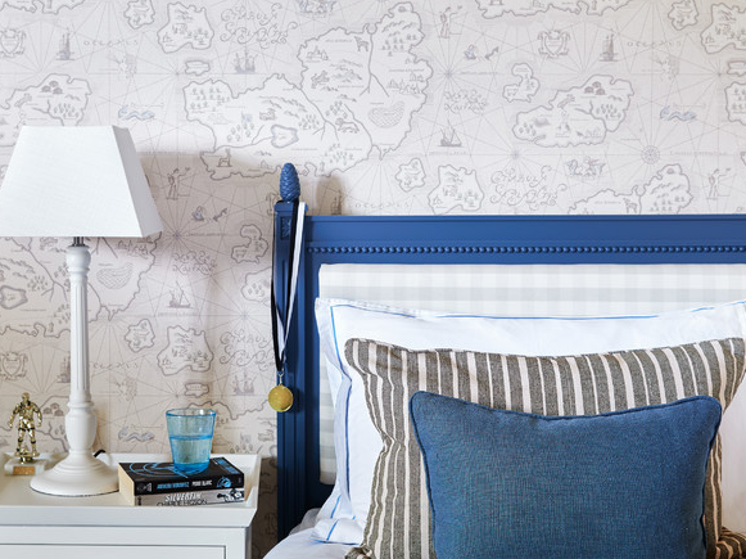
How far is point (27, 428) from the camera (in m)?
2.125
